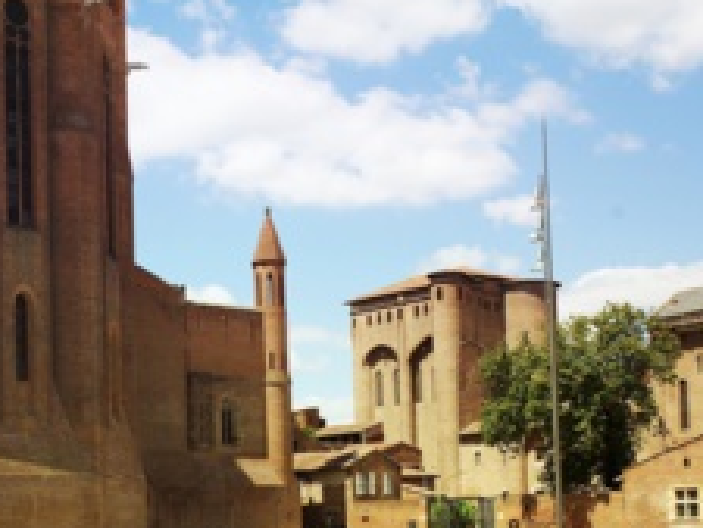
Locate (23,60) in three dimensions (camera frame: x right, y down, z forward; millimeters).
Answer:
(-10594, -6561, 54363)

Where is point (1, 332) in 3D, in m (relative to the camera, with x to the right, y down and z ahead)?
(-10.67, 2.15, 51.64)

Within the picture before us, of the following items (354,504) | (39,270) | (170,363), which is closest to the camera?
(39,270)

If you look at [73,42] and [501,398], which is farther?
[501,398]

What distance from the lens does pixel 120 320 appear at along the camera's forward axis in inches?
2278

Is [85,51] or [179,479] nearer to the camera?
[85,51]

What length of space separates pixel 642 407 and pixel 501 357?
6.53 meters

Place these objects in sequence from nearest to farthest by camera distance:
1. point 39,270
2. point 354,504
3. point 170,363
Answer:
point 39,270 < point 170,363 < point 354,504

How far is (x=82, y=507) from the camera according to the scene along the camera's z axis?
52.5m

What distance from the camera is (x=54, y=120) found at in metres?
54.7

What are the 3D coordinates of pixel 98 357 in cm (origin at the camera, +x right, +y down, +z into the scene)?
(-807, 302, 5440)

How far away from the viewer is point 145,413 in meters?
65.6

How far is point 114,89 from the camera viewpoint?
198 ft

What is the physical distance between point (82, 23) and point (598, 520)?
1013 inches

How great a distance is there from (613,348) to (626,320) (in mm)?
1540

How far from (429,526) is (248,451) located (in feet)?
28.6

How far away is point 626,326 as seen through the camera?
6774 cm

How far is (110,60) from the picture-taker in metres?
59.7

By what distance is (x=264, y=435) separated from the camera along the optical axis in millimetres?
71234

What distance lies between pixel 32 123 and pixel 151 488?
17519mm

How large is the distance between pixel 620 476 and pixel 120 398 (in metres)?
20.5

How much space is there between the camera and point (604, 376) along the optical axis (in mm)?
66337

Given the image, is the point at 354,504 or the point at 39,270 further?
the point at 354,504
